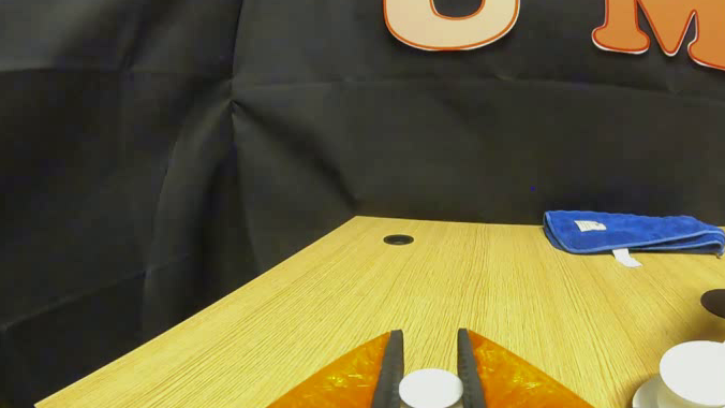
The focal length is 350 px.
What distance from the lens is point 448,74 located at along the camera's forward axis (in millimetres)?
636

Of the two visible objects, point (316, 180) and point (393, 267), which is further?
point (316, 180)

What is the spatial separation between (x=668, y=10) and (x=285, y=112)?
2.809 ft

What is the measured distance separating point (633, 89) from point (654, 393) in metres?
0.61

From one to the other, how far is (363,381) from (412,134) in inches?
26.06

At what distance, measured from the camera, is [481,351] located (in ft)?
0.39

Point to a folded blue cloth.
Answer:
(634, 231)

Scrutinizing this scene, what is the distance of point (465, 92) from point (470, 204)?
10.73 inches

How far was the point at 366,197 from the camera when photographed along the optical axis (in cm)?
80.7

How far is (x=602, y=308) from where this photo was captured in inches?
13.04

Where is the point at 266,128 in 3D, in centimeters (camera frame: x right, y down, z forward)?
(-21.5, -18.3, 71.7)

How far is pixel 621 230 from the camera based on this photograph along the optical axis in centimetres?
51.0

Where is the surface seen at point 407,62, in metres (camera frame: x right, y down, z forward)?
(0.084, -0.337, 0.663)

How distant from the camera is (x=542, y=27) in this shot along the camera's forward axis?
1.698 ft

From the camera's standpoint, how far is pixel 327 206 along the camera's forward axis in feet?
2.63

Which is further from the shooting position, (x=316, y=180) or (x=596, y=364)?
(x=316, y=180)

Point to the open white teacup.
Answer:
(705, 376)

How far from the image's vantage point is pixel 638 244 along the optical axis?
46.6cm

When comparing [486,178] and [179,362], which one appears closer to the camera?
[179,362]

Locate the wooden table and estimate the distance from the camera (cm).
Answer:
(426, 281), 46.6 cm
